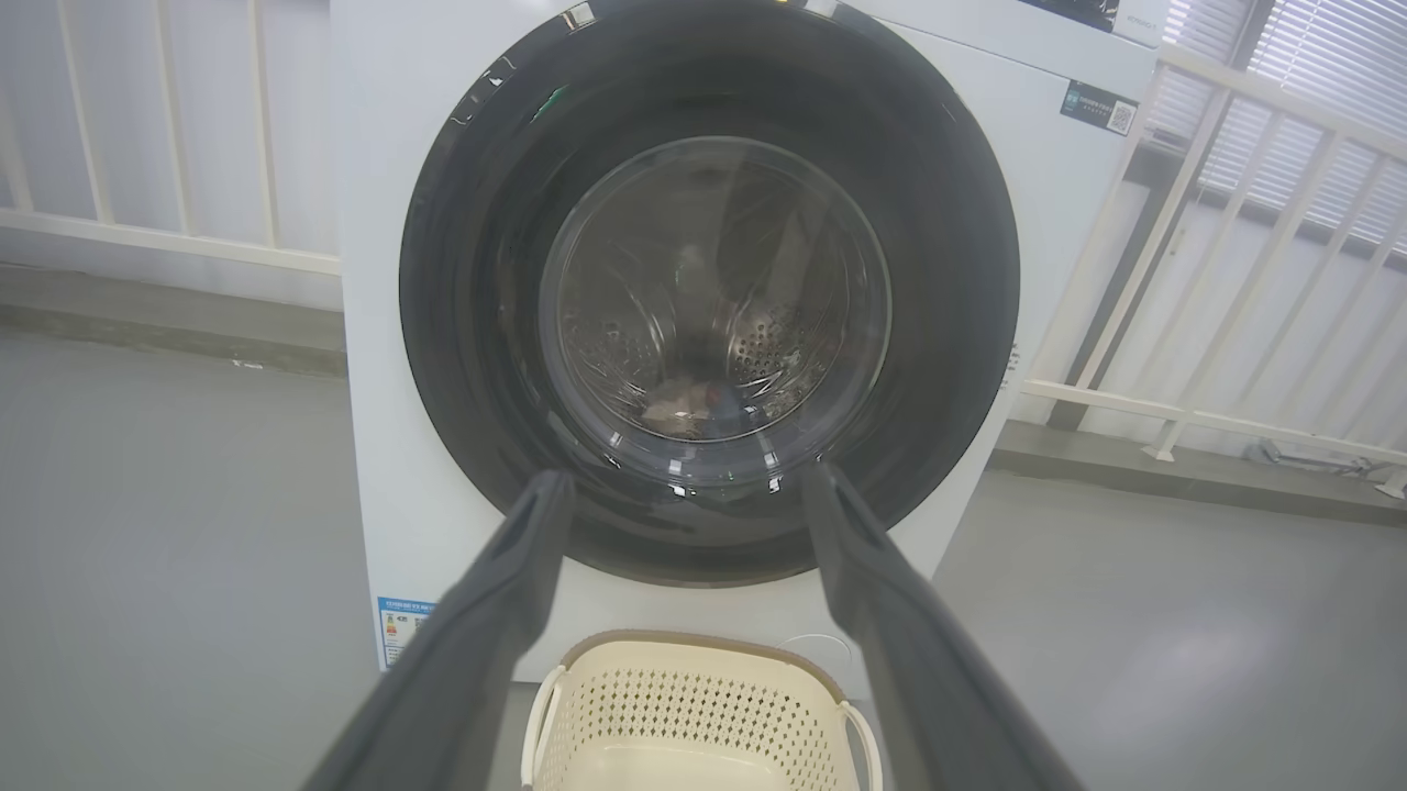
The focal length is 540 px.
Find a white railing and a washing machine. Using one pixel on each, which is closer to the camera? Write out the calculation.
White railing: at (1184, 410), depth ≈ 168.0 cm
Washing machine: at (716, 210), depth ≈ 42.5 cm
Compare the depths: 42.5 < 168.0
Closer: washing machine
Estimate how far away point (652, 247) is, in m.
0.435
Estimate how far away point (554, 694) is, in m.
0.499
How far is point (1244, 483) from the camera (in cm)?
161.7
